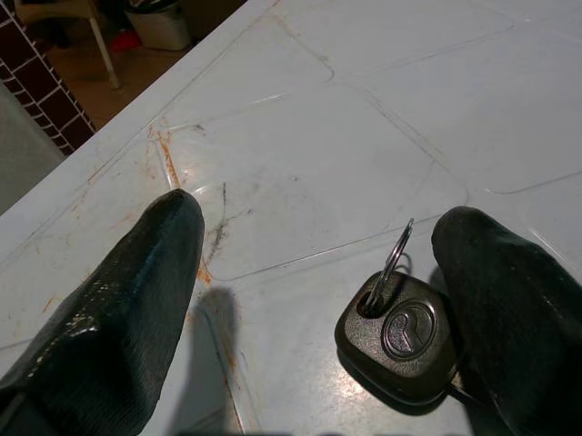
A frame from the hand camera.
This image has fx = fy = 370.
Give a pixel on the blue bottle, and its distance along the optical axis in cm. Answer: I don't see any blue bottle in this image.
Can the camera see the black key fob right now? Answer: yes
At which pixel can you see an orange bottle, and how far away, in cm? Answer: I'd need a view that shows the orange bottle, and this one doesn't.
